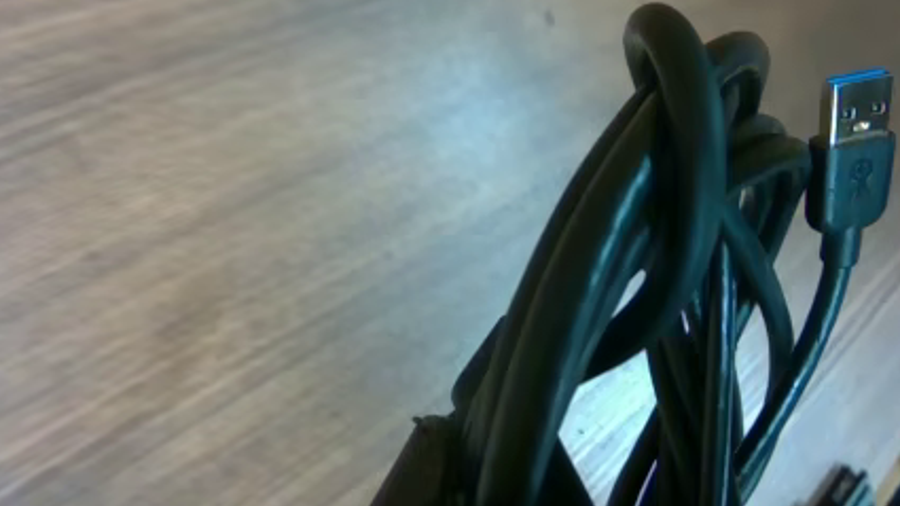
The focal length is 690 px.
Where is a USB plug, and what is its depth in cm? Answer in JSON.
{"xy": [852, 145], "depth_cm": 12.7}
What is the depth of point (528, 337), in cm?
7.6
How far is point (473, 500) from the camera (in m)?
0.073
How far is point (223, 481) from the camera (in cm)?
27.0
